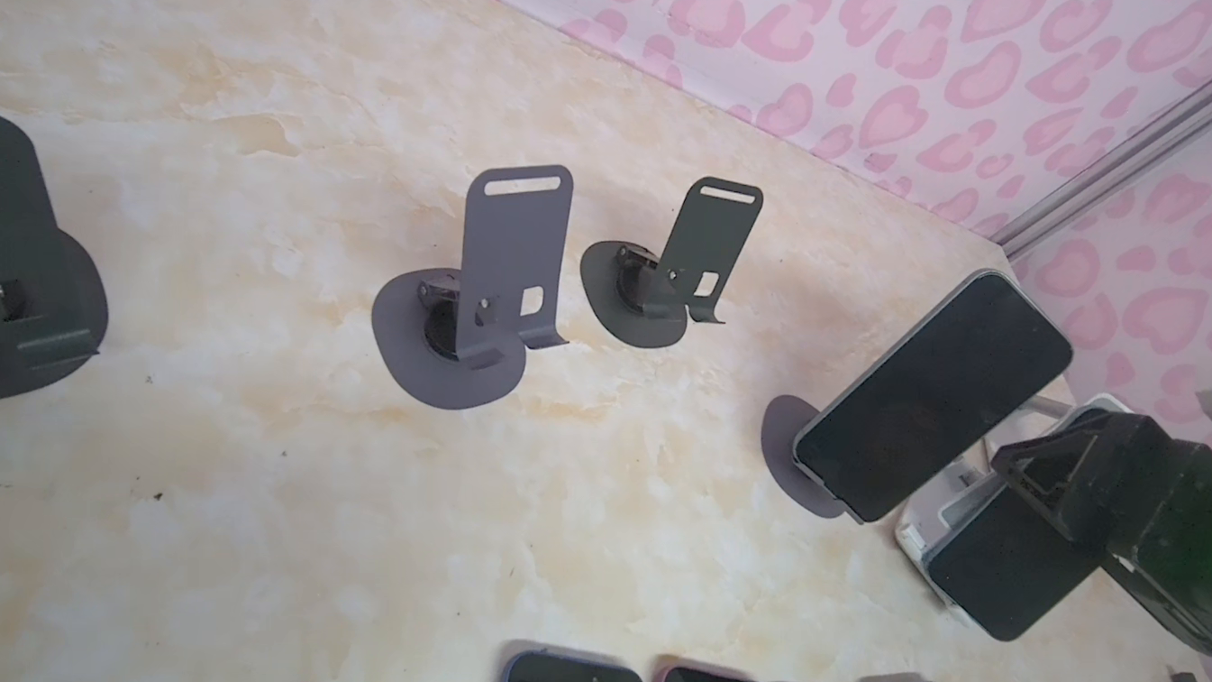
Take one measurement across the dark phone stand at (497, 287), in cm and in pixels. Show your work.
Real size ≈ 12.3 cm
Endpoints: (407, 393), (571, 201)
Apparent size = sqrt((571 - 407)^2 + (393 - 201)^2) = 253 px
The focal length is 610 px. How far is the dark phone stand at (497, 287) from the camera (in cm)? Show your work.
Depth = focal length * real size / apparent size = 610 * 12.3 / 253 = 29.7 cm
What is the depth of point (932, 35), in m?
0.594
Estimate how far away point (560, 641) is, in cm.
28.9
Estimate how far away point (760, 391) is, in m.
0.440
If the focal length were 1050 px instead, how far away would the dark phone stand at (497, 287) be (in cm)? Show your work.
Depth = focal length * real size / apparent size = 1050 * 12.3 / 253 = 51.0 cm
